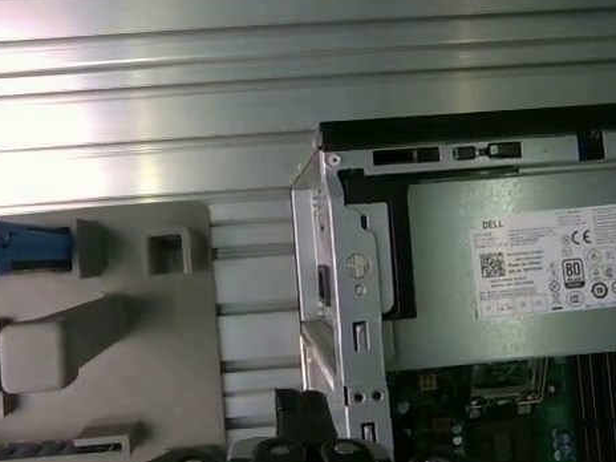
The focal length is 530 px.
distance camera to point x=69, y=15: 0.36 meters
the open computer case seen at x=356, y=284/the disk seen at x=9, y=247 closer to camera: The open computer case
point x=359, y=304/point x=221, y=229 farther from lens: Point x=221, y=229
depth of point x=100, y=97: 0.36 meters
